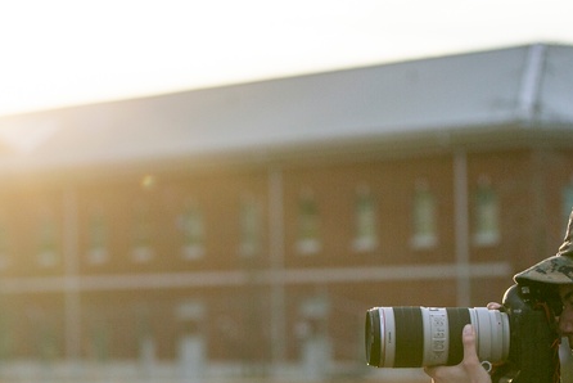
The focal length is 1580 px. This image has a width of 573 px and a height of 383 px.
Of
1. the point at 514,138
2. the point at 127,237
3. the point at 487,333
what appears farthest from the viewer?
the point at 127,237

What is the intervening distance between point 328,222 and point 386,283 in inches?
99.9

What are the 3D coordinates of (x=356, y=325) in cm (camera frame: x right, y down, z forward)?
(190, 365, 4293)

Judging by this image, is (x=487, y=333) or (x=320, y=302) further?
(x=320, y=302)

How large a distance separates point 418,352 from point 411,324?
0.23ft

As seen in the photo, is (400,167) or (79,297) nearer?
(400,167)

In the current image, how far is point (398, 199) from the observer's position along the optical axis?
43704mm

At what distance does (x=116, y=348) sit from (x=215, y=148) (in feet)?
23.1

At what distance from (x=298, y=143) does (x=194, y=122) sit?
661cm

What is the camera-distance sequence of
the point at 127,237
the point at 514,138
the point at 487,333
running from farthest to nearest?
the point at 127,237 → the point at 514,138 → the point at 487,333

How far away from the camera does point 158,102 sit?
179ft

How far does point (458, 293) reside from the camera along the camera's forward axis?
42.1 meters

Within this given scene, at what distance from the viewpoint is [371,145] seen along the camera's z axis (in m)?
43.7

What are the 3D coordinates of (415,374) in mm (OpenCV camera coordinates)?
(2592, 3673, 31646)

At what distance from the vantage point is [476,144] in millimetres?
41451

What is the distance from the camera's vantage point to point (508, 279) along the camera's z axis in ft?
131

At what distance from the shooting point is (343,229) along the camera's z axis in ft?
148

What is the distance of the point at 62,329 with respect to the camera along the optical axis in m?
51.4

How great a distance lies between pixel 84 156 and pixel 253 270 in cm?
925

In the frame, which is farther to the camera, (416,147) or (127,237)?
(127,237)

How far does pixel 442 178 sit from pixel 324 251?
4.65 m

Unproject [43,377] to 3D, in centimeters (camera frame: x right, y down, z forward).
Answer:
(-704, 537, 4571)

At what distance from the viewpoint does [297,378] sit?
129 ft
